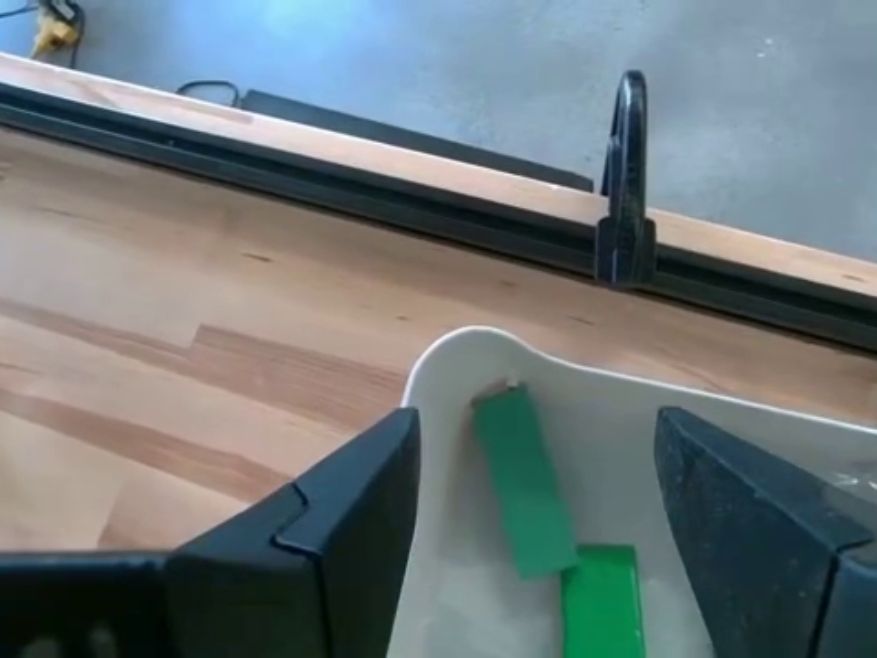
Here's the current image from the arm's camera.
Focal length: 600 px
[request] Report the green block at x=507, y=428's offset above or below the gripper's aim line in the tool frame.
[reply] 69 mm down
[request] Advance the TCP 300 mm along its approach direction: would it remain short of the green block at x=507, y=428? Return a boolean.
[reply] False
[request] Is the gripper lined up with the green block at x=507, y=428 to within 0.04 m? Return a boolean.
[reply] False
